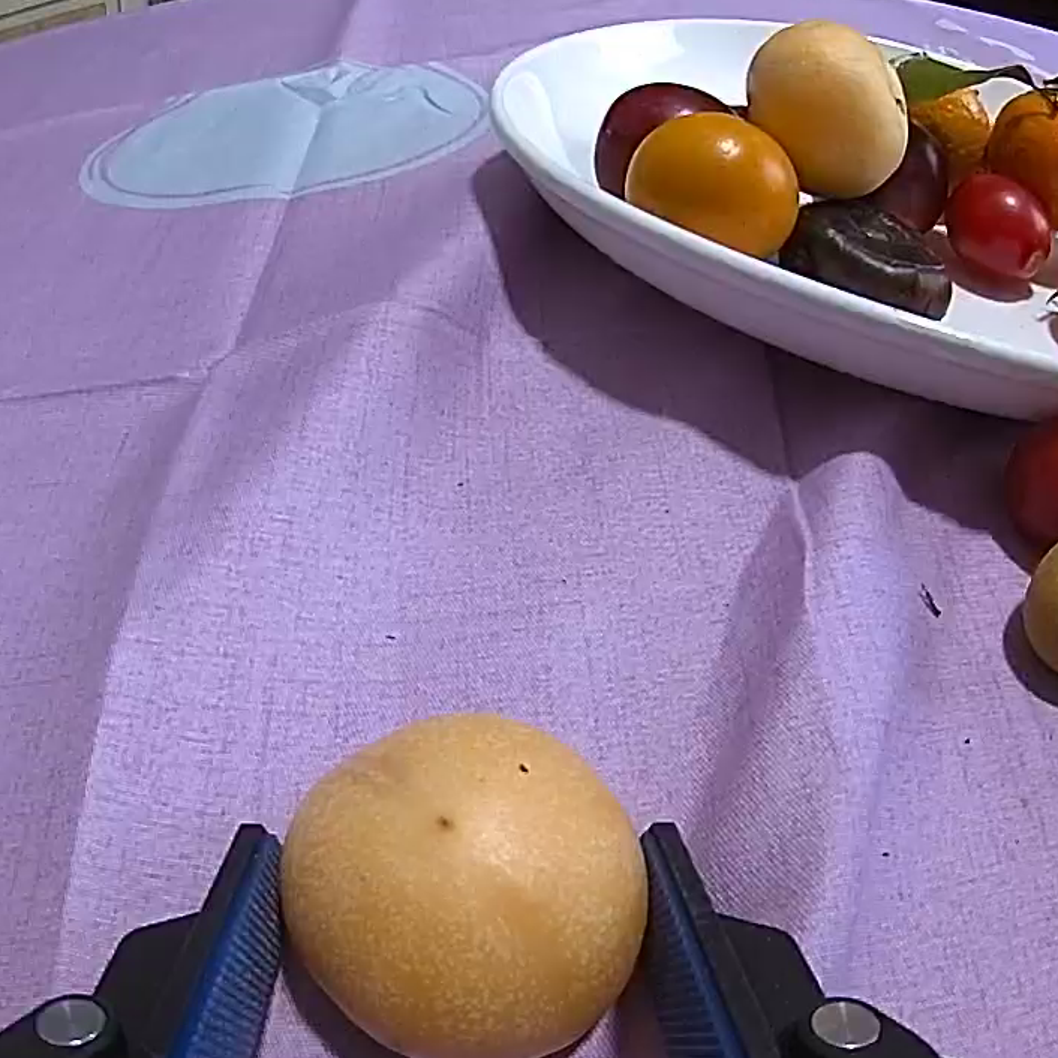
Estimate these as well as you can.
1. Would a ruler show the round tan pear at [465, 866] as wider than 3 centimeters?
Yep.
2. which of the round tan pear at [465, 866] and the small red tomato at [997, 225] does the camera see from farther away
Probably the small red tomato.
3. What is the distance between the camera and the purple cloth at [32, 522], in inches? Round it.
Around 7 inches.
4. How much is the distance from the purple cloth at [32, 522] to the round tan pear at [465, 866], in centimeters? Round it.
14 centimeters
